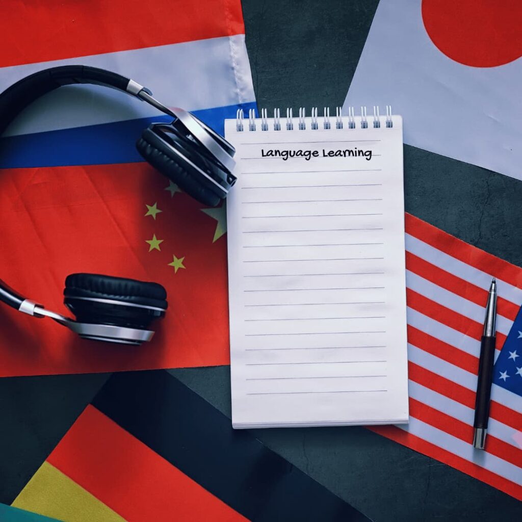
Estimate how far from the lens the spiral wire binding at pixel column 315, row 119 is.
The camera is 62.5cm from the spiral wire binding at pixel column 315, row 119.
How far do you reckon the black ballpoint pen at pixel column 485, row 371 is from the headphone ear cup at pixel column 113, row 301?
Straight line: 29.4cm.
Determine whether the black ballpoint pen is positioned at a distance of less than 100cm from the camera. Write 1 for yes and 0 for no.
1
What's the distance from my viewpoint to the surface at column 215, row 225?
About 62.7cm from the camera.
Report the depth value at the spiral notepad.
Roughly 62.5cm from the viewpoint.
What's the depth of the headphone ear cup at pixel column 113, row 301 in this frame?
It's about 57.1cm away.
How far into the scene is the surface at column 94, row 171, counting from the camera?
62.7cm, roughly.
